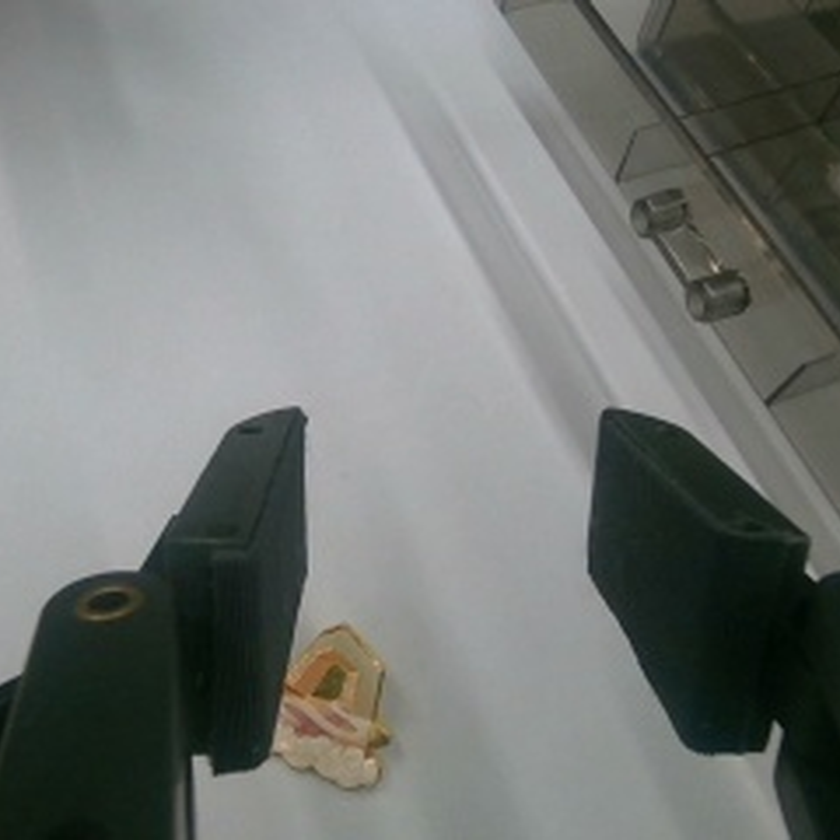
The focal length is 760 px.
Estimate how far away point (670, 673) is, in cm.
8.0
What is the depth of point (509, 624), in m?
0.177
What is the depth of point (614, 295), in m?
0.226
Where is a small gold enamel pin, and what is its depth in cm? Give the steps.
Location: (330, 733)
Opposite edges: (325, 775), (352, 627)
Apparent size = √((352 - 325)² + (775 - 627)²) = 150 px
Actual size ≈ 3.1 cm
Depth = focal length × actual size / apparent size = 760 × 3.1 / 150 = 15.7 cm
